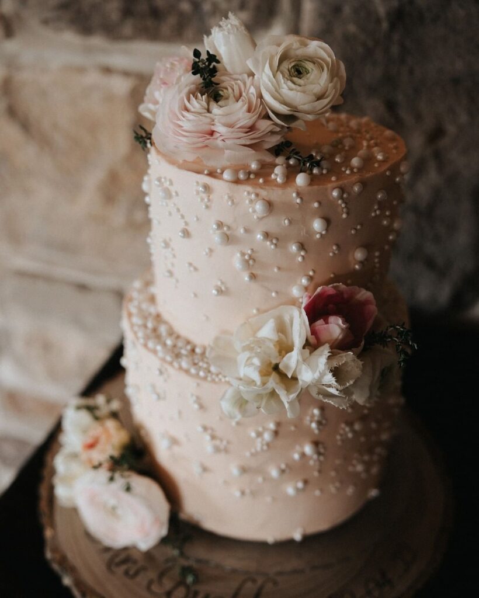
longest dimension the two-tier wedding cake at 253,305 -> Looks like 308mm.
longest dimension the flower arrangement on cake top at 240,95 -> Looks like 125mm.
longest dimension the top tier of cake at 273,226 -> Looks like 165mm.
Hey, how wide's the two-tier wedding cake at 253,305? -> I'd estimate 170mm.
